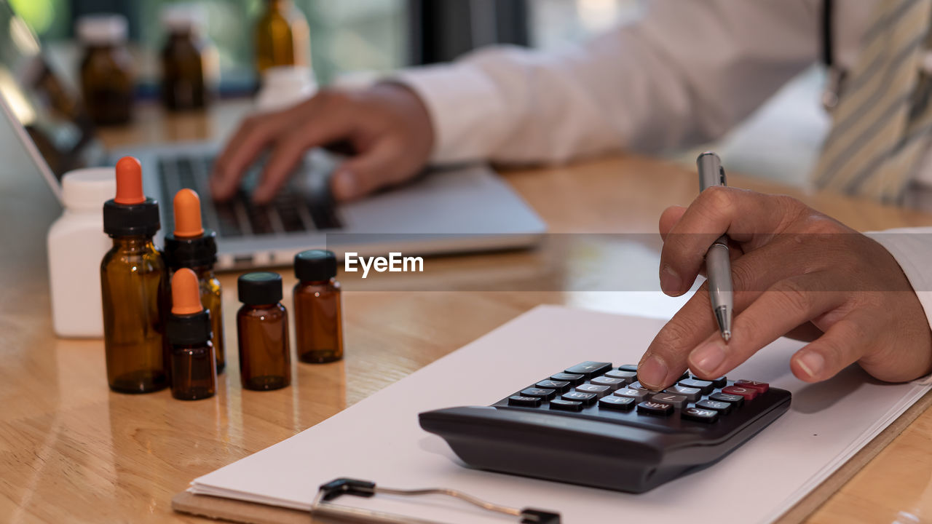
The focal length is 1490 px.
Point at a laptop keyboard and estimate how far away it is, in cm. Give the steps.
Pixel: (240, 204)
Edge pixels: (162, 184), (339, 226)
Span in the image = √((339 - 162)² + (226 - 184)²) = 182 px
Actual span ≈ 11.6 cm
Distance = focal length × actual span / span in the image = 1490 × 11.6 / 182 = 95.0 cm
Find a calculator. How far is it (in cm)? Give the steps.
Pixel: (609, 428)
Edge pixels: (428, 431), (788, 405)
Span in the image = √((788 - 428)² + (431 - 405)²) = 361 px
Actual span ≈ 13.9 cm
Distance = focal length × actual span / span in the image = 1490 × 13.9 / 361 = 57.4 cm
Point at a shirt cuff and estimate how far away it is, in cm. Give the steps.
Pixel: (458, 109)
Edge pixels: (429, 65), (488, 156)
Span in the image = √((488 - 429)² + (156 - 65)²) = 108 px
Actual span ≈ 7.9 cm
Distance = focal length × actual span / span in the image = 1490 × 7.9 / 108 = 109.0 cm
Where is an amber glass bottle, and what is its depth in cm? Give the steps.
Pixel: (132, 287)
Edge pixels: (129, 156), (138, 391)
Span in the image = √((138 - 129)² + (391 - 156)²) = 235 px
Actual span ≈ 10.7 cm
Distance = focal length × actual span / span in the image = 1490 × 10.7 / 235 = 67.8 cm
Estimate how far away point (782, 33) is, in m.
1.193
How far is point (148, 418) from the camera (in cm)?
65.5
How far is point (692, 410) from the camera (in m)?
0.581
